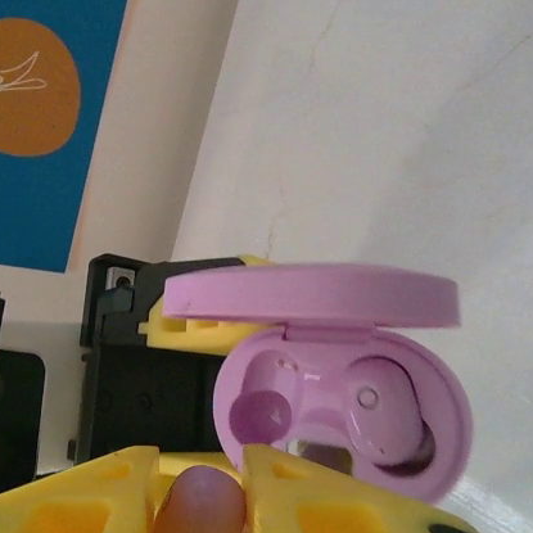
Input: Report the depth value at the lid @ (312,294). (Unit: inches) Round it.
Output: 3 inches
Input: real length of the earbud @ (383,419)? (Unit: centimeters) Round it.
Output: 2 centimeters
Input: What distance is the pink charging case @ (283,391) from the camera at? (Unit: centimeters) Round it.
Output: 12 centimeters
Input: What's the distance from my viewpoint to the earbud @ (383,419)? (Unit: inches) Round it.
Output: 4 inches
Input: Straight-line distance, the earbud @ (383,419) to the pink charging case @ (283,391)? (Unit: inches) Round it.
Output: 1 inch
